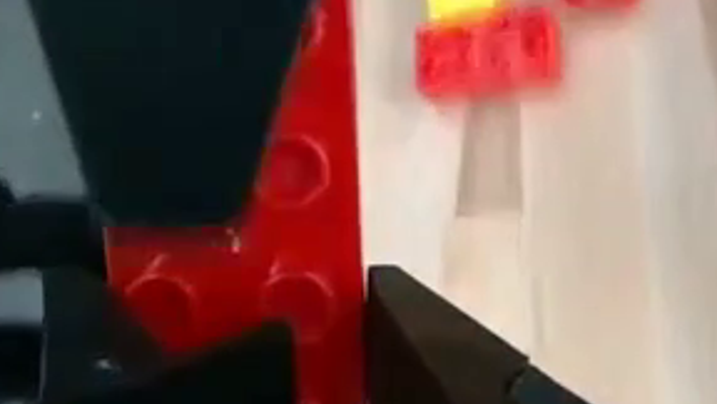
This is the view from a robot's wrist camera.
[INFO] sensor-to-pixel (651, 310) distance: 33 centimeters
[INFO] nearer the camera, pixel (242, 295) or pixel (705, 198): pixel (242, 295)
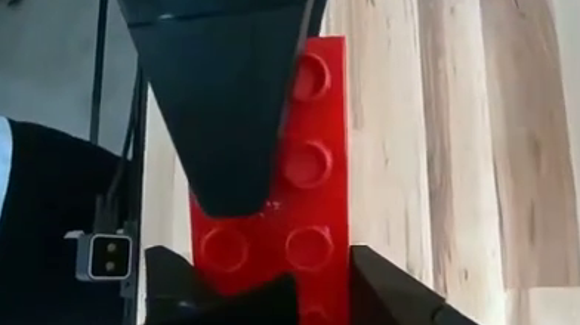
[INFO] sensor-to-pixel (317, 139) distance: 9 centimeters
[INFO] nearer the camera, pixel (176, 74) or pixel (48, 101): pixel (176, 74)
